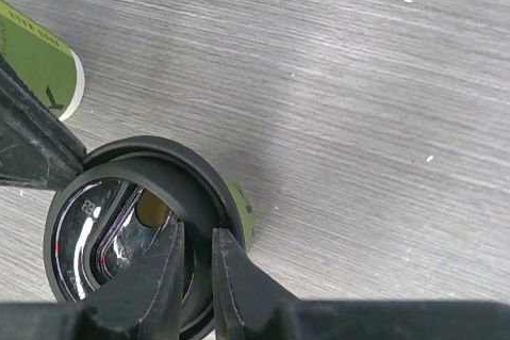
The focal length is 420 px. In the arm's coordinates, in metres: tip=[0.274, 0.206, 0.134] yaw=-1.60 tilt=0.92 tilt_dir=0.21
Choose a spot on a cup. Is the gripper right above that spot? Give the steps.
Cup: at (43, 61)
Where the gripper would land: (196, 239)
Offset right in the picture ≈ -0.118 m
Offset up in the picture ≈ 0.095 m
Picture right, in the arm's axes = (cos(yaw), sin(yaw)) = (cos(-1.60), sin(-1.60)) = (-0.029, -1.000)
Picture up, in the arm's axes = (-sin(yaw), cos(yaw)) = (1.000, -0.029)
Move = offset right × picture right + offset up × picture up = -0.118 × (-0.029, -1.000) + 0.095 × (1.000, -0.029) = (0.098, 0.115) m
Goal = tip + move = (0.274, 0.206) + (0.098, 0.115) = (0.372, 0.321) m
Distance to move = √(0.098² + 0.115²) = 0.151 m
Lined up (within 0.02 m)? 0.151 ≥ 0.02, so no
